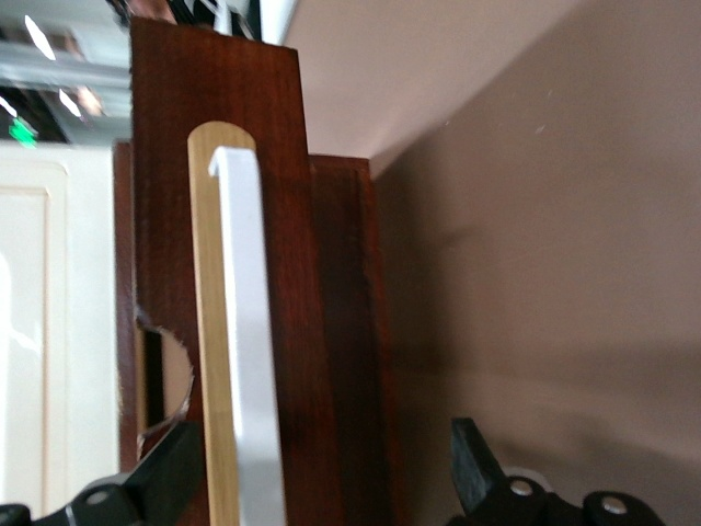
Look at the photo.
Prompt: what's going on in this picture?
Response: a close, slightly blurry view of a dark wooden panel with a hole in it and a long pale bar on its front, beside a plain brownish wall, with black gripper fingers at the bottom.

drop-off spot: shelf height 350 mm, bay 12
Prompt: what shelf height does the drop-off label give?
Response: 350 mm

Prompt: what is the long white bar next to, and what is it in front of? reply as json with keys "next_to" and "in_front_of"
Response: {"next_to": "a light tan strip with a rounded top", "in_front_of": "a dark reddish-brown wooden panel"}

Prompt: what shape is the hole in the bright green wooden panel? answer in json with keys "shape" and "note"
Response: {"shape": "rounded", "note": "the wooden panel is dark reddish-brown, not bright green"}

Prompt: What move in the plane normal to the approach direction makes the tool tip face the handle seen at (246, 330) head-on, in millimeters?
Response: left by 25 millimetres and up by 33 millimetres

